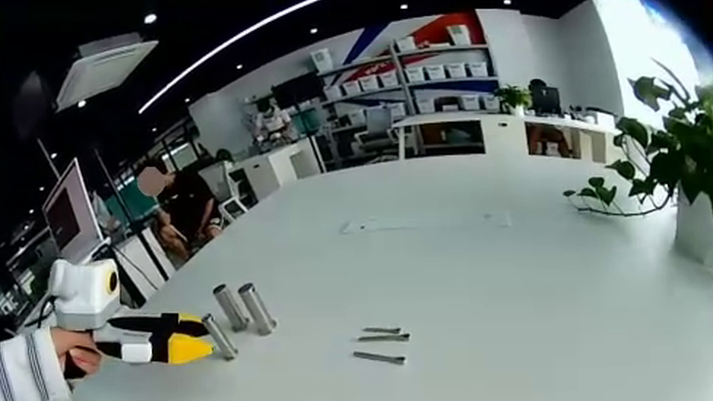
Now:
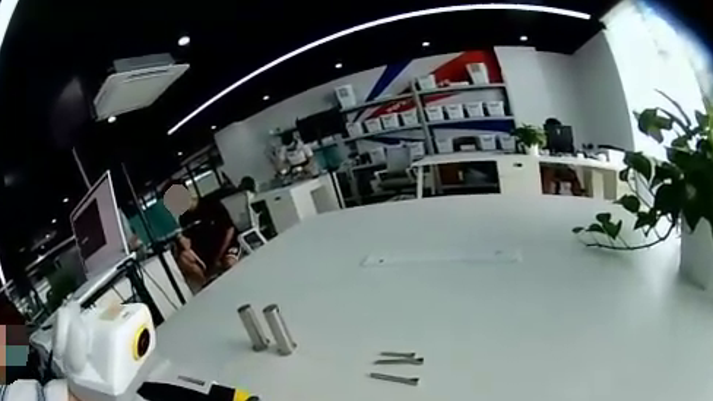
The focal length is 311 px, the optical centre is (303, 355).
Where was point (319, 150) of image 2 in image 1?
[296, 114]
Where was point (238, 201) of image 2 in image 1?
[216, 172]
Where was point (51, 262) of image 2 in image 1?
[33, 252]
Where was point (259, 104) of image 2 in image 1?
[232, 74]
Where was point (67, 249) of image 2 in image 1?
[46, 238]
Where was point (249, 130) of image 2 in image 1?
[223, 100]
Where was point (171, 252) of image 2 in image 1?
[151, 229]
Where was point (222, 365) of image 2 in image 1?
hidden
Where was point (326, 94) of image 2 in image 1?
[302, 59]
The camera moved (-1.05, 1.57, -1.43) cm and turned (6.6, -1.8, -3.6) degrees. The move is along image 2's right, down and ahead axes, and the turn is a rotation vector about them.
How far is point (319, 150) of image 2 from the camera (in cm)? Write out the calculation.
Match in image 1: (296, 114)
Lens distortion: too large to triangulate
Depth by eye ~ 367.5 cm
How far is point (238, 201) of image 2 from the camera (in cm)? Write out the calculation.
Match in image 1: (216, 172)
Lens distortion: too large to triangulate
Depth by eye ~ 244.7 cm
